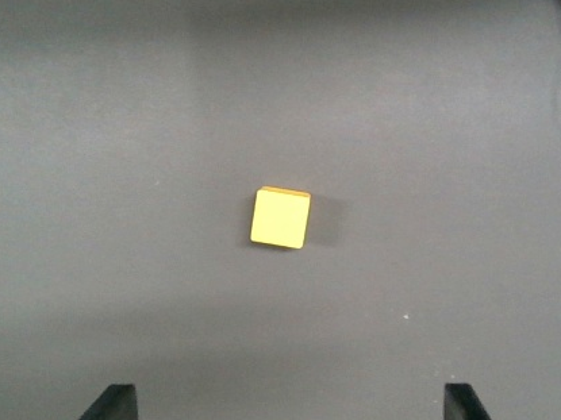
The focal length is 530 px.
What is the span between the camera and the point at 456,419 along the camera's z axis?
0.130 m

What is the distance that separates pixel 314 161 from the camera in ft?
1.776

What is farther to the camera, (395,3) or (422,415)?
(422,415)

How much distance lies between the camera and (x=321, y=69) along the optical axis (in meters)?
0.532

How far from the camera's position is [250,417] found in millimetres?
575

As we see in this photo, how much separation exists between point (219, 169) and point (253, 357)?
205mm

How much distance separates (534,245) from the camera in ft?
1.761

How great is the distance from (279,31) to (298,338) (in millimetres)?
321

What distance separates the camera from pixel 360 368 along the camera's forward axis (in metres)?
0.562

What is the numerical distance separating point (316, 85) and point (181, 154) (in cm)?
15.6

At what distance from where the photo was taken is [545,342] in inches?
21.52

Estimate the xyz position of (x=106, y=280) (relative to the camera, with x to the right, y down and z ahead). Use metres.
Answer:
(-0.185, 0.075, 0.568)

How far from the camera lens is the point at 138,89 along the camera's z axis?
545 millimetres

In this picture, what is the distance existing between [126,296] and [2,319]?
0.139 metres

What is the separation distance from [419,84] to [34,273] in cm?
45.1

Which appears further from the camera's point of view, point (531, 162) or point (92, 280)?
point (92, 280)

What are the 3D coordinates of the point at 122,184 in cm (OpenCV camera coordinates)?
(-16.4, -2.6, 55.6)

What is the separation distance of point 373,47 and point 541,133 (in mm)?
195

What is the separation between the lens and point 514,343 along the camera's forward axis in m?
0.549

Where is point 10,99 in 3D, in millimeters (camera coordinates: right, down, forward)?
(-276, -113, 554)

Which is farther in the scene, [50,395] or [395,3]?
[50,395]
